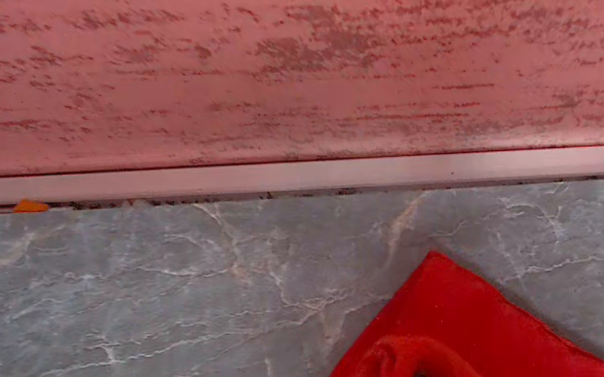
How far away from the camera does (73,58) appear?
302 millimetres

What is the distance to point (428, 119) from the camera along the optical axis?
322 millimetres

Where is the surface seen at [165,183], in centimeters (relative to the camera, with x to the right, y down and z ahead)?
(-9.6, -0.6, 39.5)

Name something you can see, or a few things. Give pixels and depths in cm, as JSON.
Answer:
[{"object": "shorts", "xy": [457, 295], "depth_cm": 29.1}]

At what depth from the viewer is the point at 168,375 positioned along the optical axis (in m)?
0.34

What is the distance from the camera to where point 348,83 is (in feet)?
0.96

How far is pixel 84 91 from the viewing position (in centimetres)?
33.4

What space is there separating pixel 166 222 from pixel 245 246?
6.3 cm

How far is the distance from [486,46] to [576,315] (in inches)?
6.18

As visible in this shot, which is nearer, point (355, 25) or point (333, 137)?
point (355, 25)

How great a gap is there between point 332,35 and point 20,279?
275 mm

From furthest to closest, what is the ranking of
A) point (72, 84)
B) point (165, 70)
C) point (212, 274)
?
point (212, 274) → point (72, 84) → point (165, 70)

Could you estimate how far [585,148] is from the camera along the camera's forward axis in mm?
318

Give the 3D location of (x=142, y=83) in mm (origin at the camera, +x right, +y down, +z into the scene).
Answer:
(-93, -61, 318)

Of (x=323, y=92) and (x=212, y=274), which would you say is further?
(x=212, y=274)

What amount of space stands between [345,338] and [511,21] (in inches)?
7.74

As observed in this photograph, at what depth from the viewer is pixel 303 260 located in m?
0.34

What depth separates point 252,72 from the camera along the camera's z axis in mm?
294
